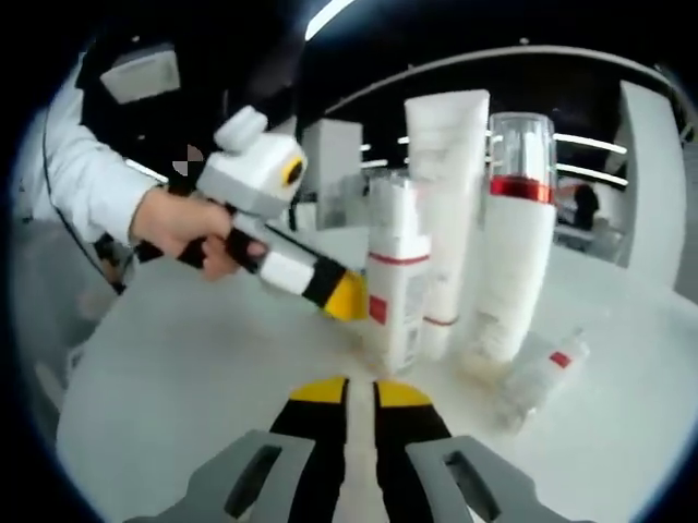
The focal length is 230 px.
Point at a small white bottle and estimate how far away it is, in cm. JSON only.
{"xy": [398, 239], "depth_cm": 11.1}
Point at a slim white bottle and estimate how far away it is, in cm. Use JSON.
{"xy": [519, 206], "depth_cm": 9.4}
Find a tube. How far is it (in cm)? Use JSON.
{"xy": [447, 122], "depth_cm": 11.6}
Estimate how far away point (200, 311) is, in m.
0.214
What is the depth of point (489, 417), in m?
0.101
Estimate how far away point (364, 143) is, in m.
4.553
